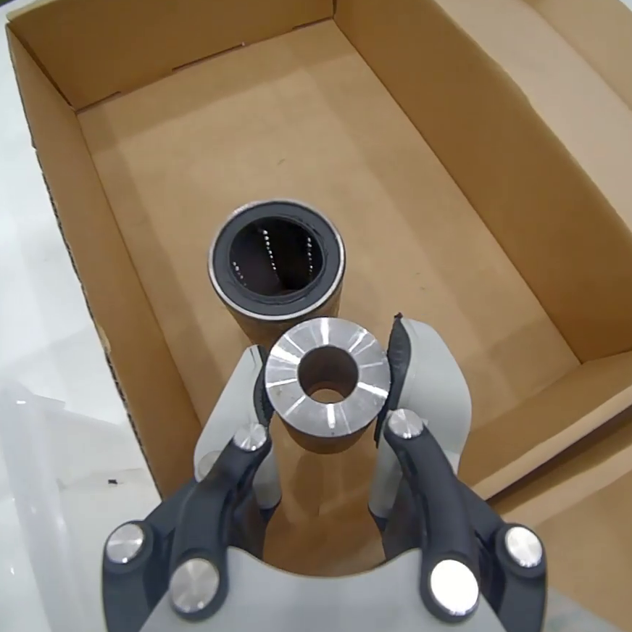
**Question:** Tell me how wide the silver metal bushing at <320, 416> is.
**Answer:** around 3.8 cm

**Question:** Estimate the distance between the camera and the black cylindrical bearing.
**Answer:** around 14.1 cm

